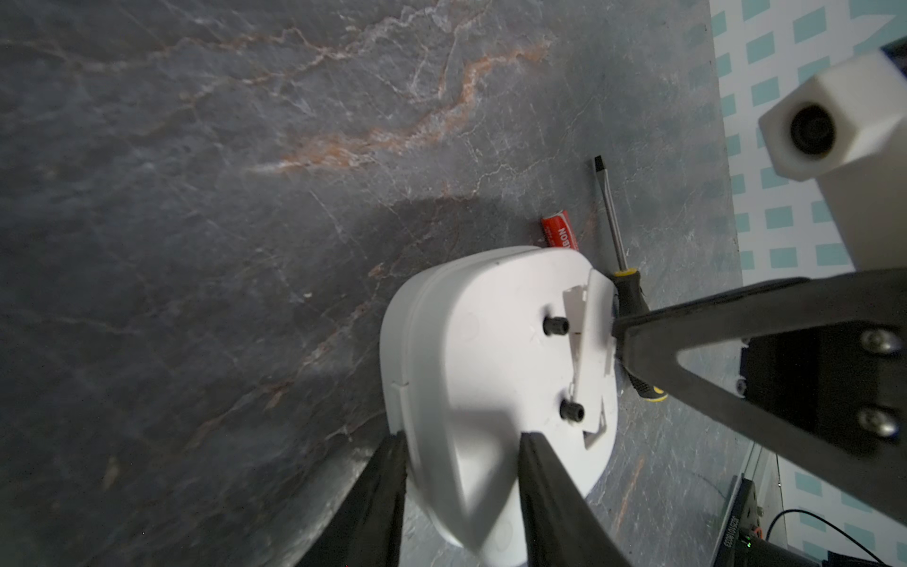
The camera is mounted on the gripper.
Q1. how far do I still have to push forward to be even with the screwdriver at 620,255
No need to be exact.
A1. 0.14 m.

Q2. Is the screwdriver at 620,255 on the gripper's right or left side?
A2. Right.

